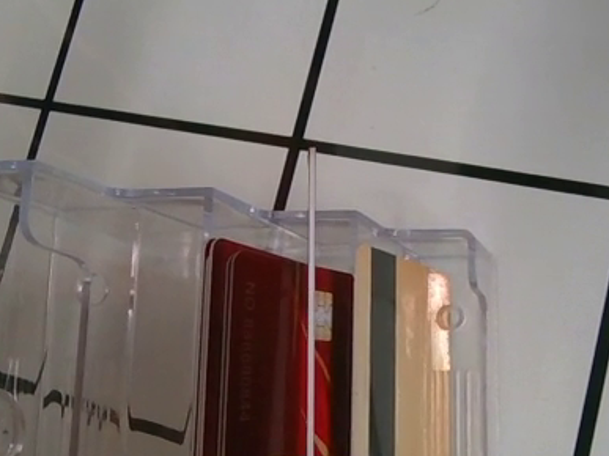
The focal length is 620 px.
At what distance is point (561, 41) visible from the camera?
0.611 ft

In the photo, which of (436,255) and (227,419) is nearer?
(227,419)

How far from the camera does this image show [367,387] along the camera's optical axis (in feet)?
0.43

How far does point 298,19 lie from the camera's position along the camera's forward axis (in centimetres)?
21.2

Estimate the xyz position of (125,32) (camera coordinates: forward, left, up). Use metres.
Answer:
(0.231, 0.065, 0.071)

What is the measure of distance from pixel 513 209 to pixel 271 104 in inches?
3.31

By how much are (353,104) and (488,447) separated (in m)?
0.11

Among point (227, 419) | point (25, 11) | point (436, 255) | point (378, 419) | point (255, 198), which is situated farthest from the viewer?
point (25, 11)

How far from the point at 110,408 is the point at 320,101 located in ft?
0.40

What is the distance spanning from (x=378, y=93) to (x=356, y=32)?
23 mm

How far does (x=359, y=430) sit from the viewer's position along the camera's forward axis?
0.13 meters

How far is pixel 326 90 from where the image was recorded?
20.3 cm

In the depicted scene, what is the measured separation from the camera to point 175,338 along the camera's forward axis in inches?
7.79

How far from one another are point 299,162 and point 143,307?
70mm

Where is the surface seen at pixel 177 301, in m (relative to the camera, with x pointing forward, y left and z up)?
(0.201, 0.041, -0.024)

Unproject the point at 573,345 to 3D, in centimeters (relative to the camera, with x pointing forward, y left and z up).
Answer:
(16.7, -7.3, -3.2)

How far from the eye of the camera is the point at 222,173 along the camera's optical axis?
20.7 cm

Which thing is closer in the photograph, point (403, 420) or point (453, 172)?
point (403, 420)

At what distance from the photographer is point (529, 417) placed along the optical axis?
0.543ft

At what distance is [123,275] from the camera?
0.21 meters

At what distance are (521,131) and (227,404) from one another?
0.12 metres

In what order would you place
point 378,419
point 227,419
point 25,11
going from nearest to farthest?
point 227,419
point 378,419
point 25,11

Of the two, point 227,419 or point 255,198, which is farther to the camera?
point 255,198
